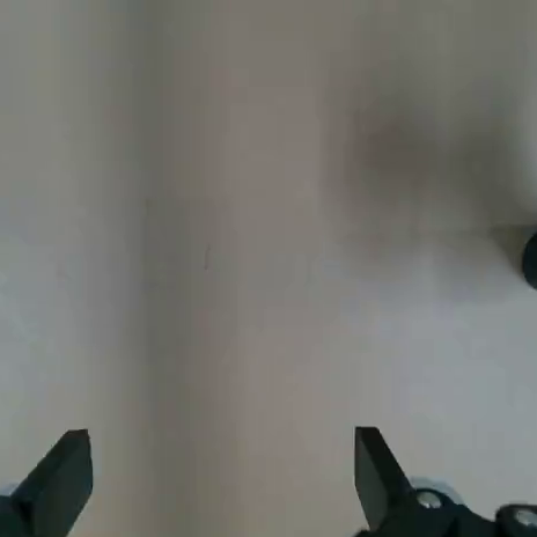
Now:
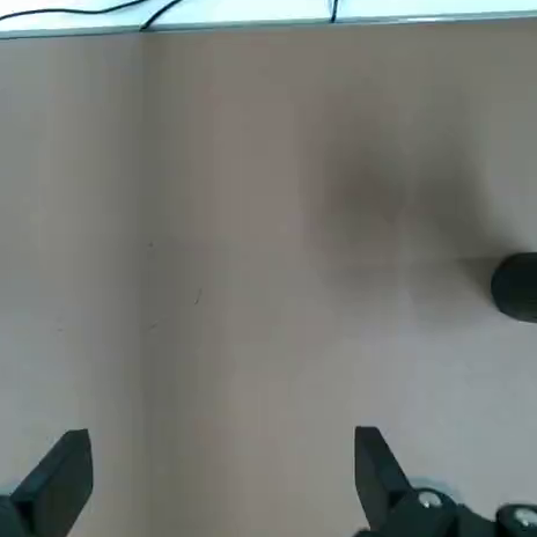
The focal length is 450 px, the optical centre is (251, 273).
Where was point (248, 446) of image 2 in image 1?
[254, 414]
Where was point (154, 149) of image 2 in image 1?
[156, 96]
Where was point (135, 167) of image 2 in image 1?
[135, 116]
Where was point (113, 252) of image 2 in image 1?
[113, 212]
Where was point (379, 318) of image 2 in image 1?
[397, 290]
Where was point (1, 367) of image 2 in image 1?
[0, 330]
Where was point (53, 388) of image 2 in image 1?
[55, 352]
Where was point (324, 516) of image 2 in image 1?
[328, 482]
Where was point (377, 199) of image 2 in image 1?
[406, 159]
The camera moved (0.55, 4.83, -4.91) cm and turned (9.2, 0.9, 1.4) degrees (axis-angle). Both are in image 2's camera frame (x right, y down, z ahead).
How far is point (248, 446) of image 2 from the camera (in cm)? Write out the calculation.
Same point in image 1: (254, 414)
Lens distortion: small
Without the rotation = (254, 414) rotated by (-9.2, -0.9, -1.4) degrees = (251, 498)
Disparity in y = 498 − 446 = 52 px
Pixels from centre = 498 − 273 = 225 px
Depth = (focal length × move down − pixels from centre × move ahead) / disparity = (450 × 4.83 − 225 × (-4.91)) / 52 = (2173.5 − (-1104.75)) / 52 = 3278.25 / 52 = 63.0 cm
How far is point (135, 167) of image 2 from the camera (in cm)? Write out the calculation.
Same point in image 1: (135, 116)
Lens distortion: small
Without the rotation = (135, 116) rotated by (-9.2, -0.9, -1.4) degrees = (130, 196)
Disparity in y = 196 − 167 = 29 px
Pixels from centre = 196 − 273 = -77 px
Depth = (focal length × move down − pixels from centre × move ahead) / disparity = (450 × 4.83 − (-77) × (-4.91)) / 29 = (2173.5 − 378.07) / 29 = 1795.43 / 29 = 61.9 cm
